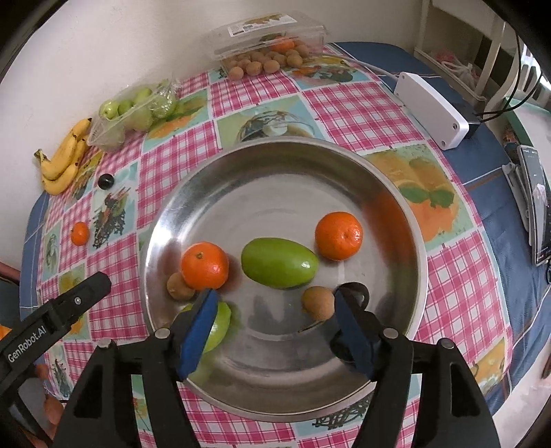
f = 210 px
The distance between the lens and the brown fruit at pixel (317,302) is 14 cm.
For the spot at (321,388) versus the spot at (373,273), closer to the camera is the spot at (321,388).
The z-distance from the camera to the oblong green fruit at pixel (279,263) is 15 cm.
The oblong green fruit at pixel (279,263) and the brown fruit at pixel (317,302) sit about 4 cm from each other.
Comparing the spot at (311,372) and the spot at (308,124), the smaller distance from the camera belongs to the spot at (311,372).
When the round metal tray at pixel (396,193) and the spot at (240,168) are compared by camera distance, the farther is the spot at (240,168).
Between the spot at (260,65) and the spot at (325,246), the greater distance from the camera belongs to the spot at (260,65).
